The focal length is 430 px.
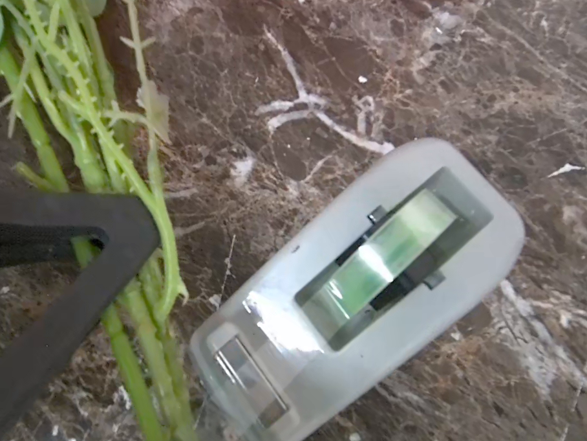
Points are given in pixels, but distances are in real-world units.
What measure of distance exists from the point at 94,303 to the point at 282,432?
0.248 ft

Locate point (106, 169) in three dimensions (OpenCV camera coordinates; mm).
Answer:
(-56, -14, 123)

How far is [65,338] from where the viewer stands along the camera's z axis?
0.089 metres

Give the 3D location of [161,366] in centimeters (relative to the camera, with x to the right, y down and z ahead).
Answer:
(-3.5, 3.6, 11.0)

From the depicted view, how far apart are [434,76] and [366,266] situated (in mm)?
141

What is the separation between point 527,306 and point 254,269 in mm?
117

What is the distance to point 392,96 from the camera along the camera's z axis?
0.230 meters

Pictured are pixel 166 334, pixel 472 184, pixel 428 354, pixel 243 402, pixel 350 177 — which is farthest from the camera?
pixel 350 177

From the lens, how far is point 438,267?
149 mm

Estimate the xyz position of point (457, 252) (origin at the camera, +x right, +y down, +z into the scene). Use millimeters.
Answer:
(51, 10, 152)

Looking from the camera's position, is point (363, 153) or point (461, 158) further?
point (363, 153)

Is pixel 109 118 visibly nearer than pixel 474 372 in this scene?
Yes

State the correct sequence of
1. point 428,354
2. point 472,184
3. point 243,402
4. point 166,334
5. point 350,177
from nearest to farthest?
point 166,334, point 243,402, point 472,184, point 428,354, point 350,177

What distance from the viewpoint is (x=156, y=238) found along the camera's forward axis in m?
0.116

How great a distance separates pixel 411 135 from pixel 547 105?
0.072 meters

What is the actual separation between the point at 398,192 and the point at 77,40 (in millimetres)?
112

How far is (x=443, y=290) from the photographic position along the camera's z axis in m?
0.147

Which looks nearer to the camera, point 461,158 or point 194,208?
point 461,158

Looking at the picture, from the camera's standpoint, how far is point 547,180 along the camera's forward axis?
0.228 metres

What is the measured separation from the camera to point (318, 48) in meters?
0.233

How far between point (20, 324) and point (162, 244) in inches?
3.64

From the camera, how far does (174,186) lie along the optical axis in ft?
0.634

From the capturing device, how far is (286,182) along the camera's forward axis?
20.4cm
